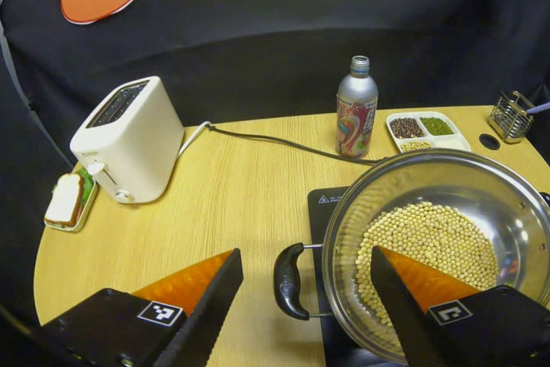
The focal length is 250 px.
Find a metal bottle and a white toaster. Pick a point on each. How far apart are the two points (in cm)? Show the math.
Metal bottle: pixel (356, 90), depth ≈ 33.7 cm
White toaster: pixel (128, 137), depth ≈ 27.1 cm
Gap in the image plane ≈ 32.0 cm
Depth gap = 33.7 - 27.1 = 6.6 cm
Total distance = √(gap in the image plane² + depth gap²) = √(32.0² + 6.6²) = 32.7 cm
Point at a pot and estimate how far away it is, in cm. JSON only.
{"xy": [453, 178], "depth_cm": 26.3}
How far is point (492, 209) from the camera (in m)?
0.24
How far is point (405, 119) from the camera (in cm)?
49.4
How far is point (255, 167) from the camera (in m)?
0.42
